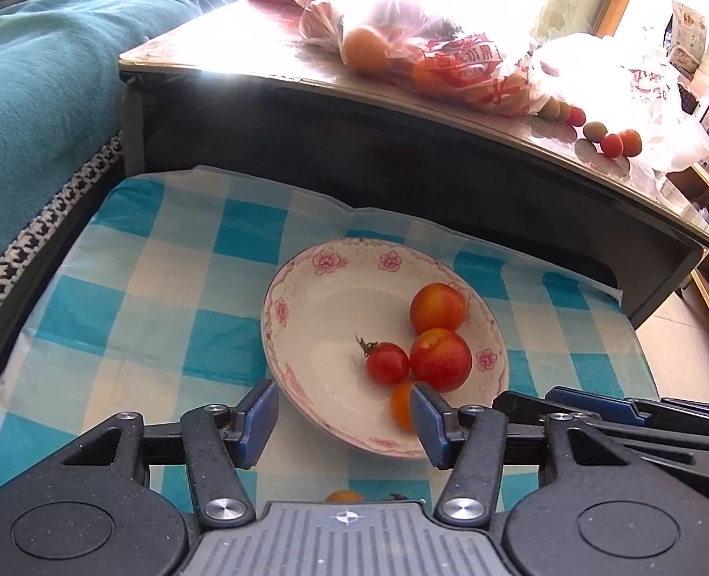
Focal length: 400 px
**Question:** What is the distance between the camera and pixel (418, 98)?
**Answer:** Roughly 28.2 cm.

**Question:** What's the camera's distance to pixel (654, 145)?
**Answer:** Roughly 41.4 cm from the viewpoint.

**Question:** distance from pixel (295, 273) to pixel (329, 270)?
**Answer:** That's roughly 3.5 cm.

